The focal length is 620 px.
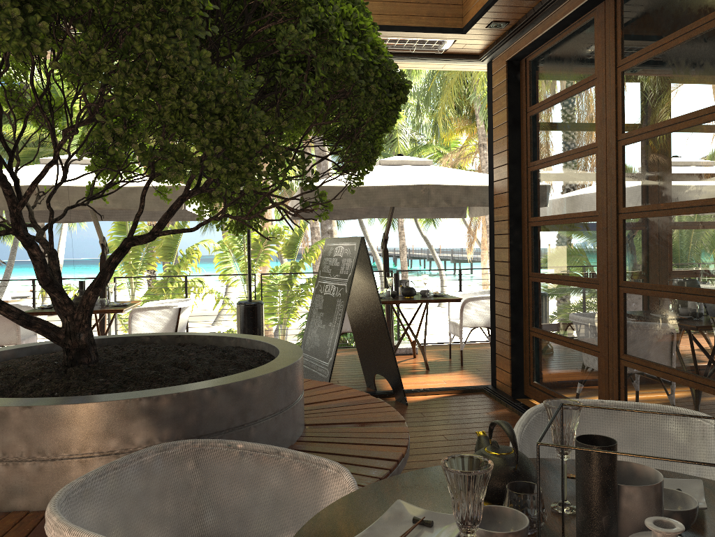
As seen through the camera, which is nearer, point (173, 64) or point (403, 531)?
point (403, 531)

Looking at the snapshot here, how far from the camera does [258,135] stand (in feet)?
5.86

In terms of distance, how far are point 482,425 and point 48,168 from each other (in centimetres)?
346

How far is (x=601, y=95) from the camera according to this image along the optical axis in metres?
3.98

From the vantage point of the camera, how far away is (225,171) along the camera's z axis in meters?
1.78

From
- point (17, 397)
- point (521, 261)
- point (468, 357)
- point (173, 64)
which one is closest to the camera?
point (173, 64)

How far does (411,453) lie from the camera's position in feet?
12.9

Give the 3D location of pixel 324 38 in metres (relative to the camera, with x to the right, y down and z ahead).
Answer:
(-0.10, -0.67, 1.91)

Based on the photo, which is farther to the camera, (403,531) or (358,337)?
(358,337)

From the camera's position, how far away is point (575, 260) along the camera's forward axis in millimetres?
4391

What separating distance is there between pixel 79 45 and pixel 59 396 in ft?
4.24

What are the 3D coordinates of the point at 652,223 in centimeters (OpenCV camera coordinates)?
(168, -19, 353)

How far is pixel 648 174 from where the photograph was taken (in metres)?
3.55

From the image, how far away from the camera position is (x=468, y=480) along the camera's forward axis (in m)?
0.94

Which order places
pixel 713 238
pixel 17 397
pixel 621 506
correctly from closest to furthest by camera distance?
pixel 621 506, pixel 17 397, pixel 713 238

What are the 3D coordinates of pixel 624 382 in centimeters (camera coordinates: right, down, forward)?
(164, 77, 381)

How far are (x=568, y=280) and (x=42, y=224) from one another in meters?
34.3

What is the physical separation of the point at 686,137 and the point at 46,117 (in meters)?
2.99

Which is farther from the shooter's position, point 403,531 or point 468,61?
point 468,61

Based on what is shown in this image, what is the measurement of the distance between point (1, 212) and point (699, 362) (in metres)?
7.34

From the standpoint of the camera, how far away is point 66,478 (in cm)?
191

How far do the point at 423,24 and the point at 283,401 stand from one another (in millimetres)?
3449

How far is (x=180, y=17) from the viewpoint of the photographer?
1509 millimetres
